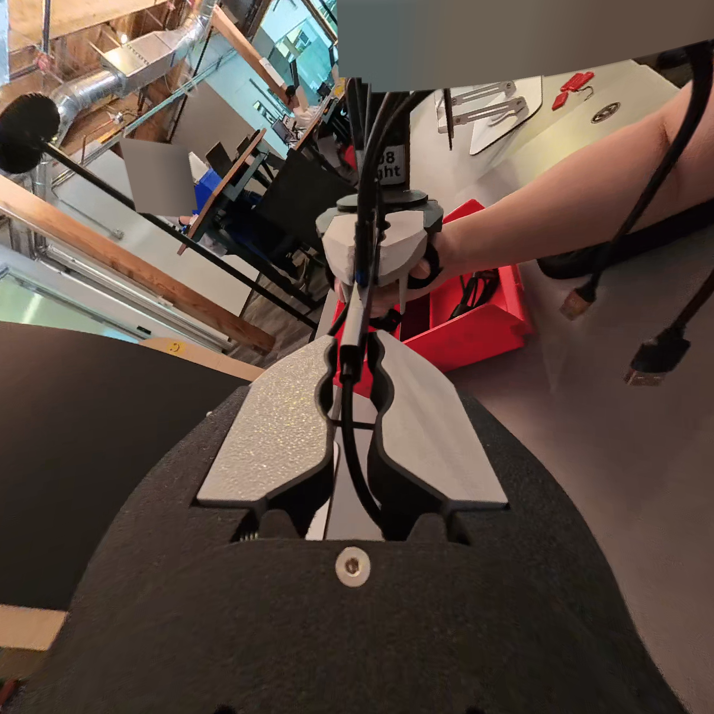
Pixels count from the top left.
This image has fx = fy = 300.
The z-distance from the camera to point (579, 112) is 20.2 inches.
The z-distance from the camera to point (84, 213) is 165.0 inches.
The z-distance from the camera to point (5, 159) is 54.4 inches.
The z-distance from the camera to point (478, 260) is 12.2 inches.
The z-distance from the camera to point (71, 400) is 14.9 inches.
